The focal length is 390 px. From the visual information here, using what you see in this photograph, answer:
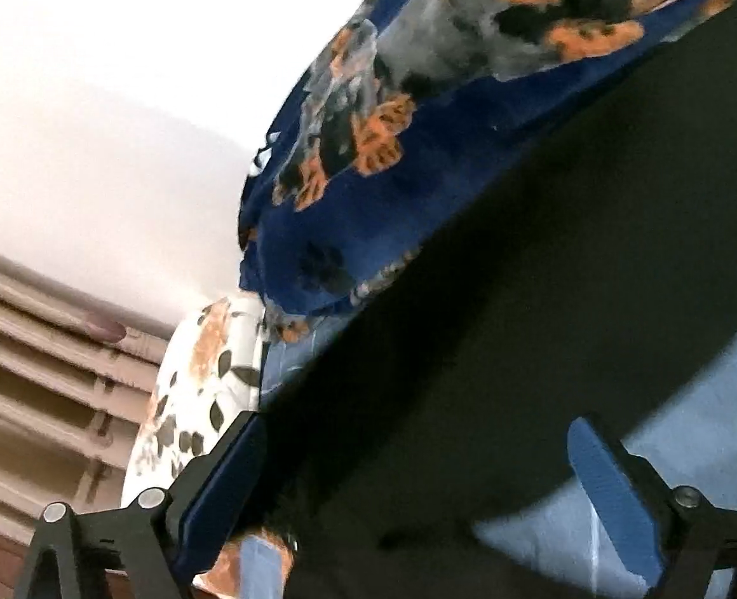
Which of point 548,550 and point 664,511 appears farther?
point 548,550

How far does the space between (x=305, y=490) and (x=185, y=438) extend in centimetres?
42.3

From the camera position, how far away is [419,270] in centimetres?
33.7

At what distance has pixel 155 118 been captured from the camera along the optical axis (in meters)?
0.47

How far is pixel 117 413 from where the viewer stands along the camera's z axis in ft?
2.84

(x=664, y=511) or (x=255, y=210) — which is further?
(x=255, y=210)

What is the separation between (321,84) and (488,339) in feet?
1.02

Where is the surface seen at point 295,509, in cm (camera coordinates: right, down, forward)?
(-8.5, 22.5, 37.8)

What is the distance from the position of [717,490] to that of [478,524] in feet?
0.47

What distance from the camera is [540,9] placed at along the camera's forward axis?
17.8 centimetres

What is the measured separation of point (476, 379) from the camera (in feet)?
0.81

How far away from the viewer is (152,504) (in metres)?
0.07

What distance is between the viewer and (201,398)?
68.2cm

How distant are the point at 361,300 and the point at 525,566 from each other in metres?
0.31

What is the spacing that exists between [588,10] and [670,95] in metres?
0.07

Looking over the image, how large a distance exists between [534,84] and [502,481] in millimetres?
251

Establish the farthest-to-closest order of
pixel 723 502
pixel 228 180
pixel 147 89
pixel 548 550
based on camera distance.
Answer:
1. pixel 228 180
2. pixel 147 89
3. pixel 548 550
4. pixel 723 502

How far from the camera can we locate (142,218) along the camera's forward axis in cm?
65.4

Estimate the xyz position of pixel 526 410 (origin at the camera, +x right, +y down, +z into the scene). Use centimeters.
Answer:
(9.0, 6.4, 20.6)

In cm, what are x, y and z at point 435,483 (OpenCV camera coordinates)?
(4.3, 12.7, 24.6)

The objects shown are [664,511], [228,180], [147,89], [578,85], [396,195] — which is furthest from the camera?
[228,180]

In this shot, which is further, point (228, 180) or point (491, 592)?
point (228, 180)

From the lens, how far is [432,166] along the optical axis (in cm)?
27.9
